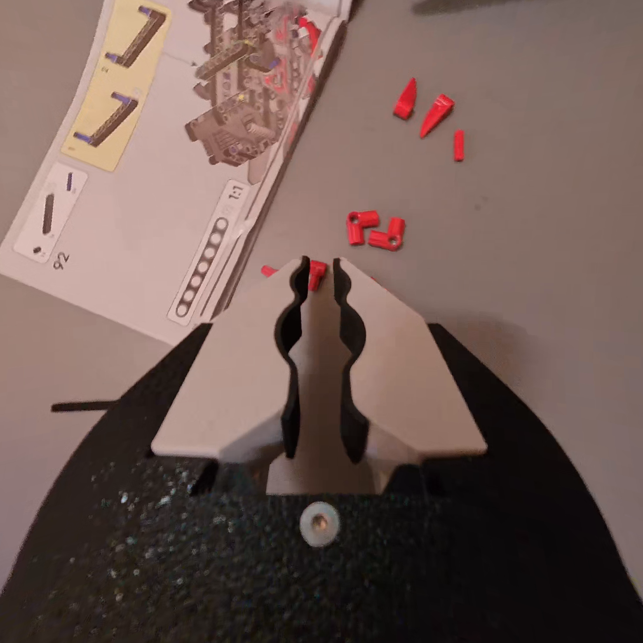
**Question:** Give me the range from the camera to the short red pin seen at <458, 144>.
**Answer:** 0.163 m

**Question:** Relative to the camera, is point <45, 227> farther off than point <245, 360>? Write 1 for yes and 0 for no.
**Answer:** 1

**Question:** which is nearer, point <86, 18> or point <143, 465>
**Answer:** point <143, 465>

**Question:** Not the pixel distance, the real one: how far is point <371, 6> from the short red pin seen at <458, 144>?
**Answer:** 0.095 m

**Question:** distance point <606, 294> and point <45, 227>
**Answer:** 0.293 m

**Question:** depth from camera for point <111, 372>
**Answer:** 0.176 m

